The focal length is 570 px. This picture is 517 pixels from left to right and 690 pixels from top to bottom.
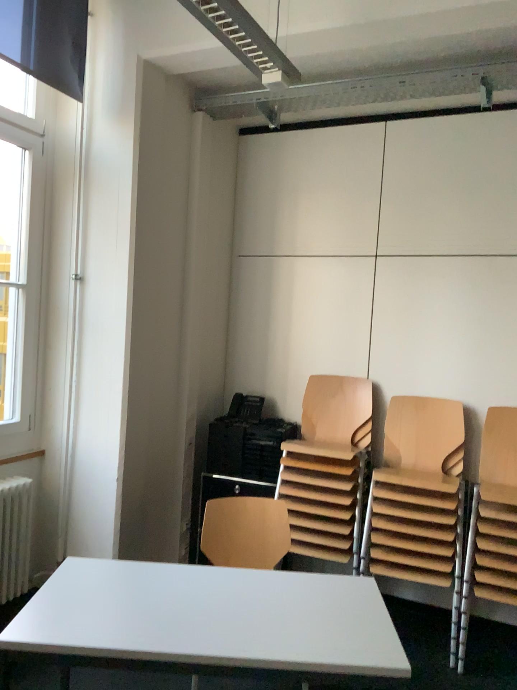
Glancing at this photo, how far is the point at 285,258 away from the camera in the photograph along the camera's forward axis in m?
3.83

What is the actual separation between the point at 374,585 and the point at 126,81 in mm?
2761

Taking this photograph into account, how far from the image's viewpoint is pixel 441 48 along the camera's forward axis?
2795 mm

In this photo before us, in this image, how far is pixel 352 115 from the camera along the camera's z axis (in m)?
3.58

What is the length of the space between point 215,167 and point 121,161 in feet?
2.99

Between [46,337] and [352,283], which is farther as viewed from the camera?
[352,283]

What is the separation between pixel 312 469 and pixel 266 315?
1.14m

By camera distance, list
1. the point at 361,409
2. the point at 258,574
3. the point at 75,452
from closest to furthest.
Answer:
the point at 258,574, the point at 75,452, the point at 361,409

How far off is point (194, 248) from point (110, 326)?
0.78 metres

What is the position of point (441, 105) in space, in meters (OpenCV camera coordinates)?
(1.06, -1.34, 3.31)

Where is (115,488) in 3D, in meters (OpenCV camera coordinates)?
(-0.76, 0.80, 3.06)

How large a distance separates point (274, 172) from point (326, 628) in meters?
2.88

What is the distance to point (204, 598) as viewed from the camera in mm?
1938

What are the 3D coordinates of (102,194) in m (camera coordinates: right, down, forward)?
(-0.83, -0.77, 3.08)

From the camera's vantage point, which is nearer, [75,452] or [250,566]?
[250,566]

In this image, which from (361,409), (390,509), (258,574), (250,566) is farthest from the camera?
(361,409)

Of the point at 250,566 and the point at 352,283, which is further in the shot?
the point at 352,283

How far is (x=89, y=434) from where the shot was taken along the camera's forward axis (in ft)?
10.2

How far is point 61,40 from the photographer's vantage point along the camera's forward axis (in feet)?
10.4

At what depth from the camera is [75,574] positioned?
2027mm

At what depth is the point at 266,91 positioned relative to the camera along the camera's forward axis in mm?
3383

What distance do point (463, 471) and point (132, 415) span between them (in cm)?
186

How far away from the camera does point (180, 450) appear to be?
3.45m
